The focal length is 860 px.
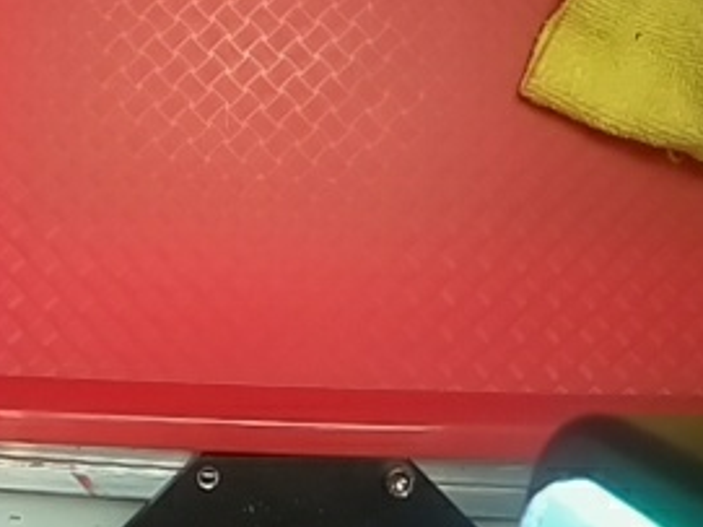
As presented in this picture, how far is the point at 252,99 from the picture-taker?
0.28m

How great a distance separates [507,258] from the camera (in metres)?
0.30

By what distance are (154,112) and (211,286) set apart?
6.1 cm

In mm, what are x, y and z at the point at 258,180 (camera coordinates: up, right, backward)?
(27, -30, -284)

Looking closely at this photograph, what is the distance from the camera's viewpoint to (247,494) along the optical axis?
271mm

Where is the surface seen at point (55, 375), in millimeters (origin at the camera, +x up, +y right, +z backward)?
(-38, -95, -272)

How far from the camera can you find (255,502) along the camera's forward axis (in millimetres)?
272

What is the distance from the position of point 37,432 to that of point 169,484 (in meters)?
0.04

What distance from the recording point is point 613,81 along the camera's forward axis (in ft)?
0.96

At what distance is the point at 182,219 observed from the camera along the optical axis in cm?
27.9

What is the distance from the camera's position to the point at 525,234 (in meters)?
0.30

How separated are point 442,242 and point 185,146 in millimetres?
91

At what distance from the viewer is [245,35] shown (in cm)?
28.3

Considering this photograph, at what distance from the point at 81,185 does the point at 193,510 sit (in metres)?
0.11

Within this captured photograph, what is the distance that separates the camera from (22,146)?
270 mm

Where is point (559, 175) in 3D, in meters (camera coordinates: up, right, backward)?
(0.029, 0.069, -0.301)

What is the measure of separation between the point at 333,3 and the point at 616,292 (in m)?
0.13

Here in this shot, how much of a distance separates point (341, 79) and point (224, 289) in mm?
80
